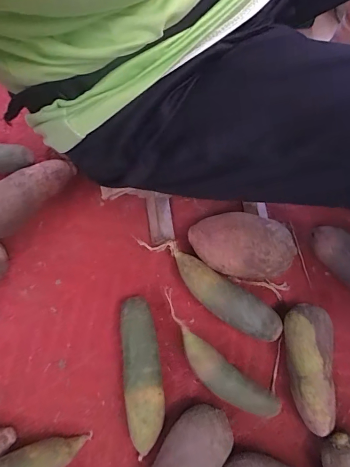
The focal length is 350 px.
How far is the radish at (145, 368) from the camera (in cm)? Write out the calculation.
Opposite edges: (130, 296), (147, 455)
Physical size ≈ 22.9 cm
Size in pixels = √((147 − 130)² + (455 − 296)²) = 160 px
Distance from the camera = focal length × physical size ÷ size in pixels = 350 × 22.9 ÷ 160 = 50.1 cm
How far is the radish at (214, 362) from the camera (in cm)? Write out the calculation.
Opposite edges: (164, 293), (281, 408)
Physical size ≈ 23.9 cm
Size in pixels = √((281 − 164)² + (408 − 293)²) = 164 px
Distance from the camera = focal length × physical size ÷ size in pixels = 350 × 23.9 ÷ 164 = 51.0 cm
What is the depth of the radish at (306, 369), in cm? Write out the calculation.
Opposite edges: (307, 303), (312, 433)
Physical size ≈ 18.5 cm
Size in pixels = √((312 − 307)² + (433 − 303)²) = 130 px
Distance from the camera = focal length × physical size ÷ size in pixels = 350 × 18.5 ÷ 130 = 49.8 cm
